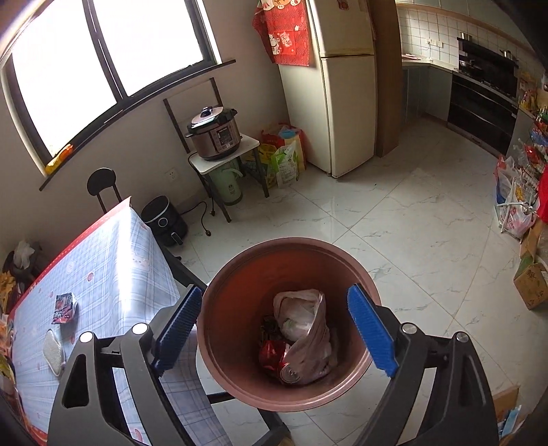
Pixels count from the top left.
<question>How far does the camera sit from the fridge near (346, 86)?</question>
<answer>978 millimeters.</answer>
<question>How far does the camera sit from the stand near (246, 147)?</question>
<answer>1151 millimeters.</answer>
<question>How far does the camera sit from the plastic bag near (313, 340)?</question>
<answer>310 millimeters.</answer>
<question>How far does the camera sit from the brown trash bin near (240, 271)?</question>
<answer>339 millimeters.</answer>
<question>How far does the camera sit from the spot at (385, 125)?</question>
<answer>1326 millimeters.</answer>
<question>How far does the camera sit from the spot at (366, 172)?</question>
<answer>1450 millimeters.</answer>
